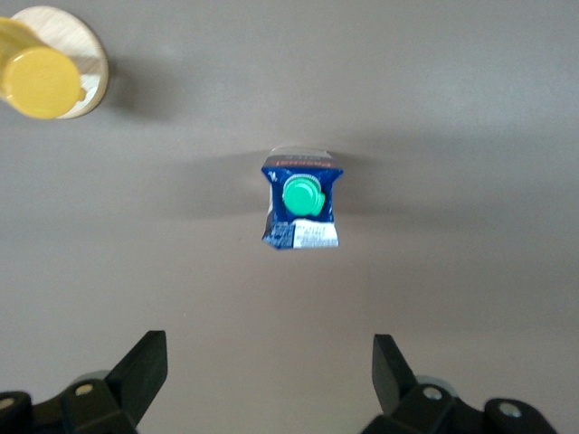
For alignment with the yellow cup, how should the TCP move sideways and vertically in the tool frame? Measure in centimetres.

Left: 22.0 cm, then up: 17.9 cm.

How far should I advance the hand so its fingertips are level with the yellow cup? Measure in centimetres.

16.7 cm.

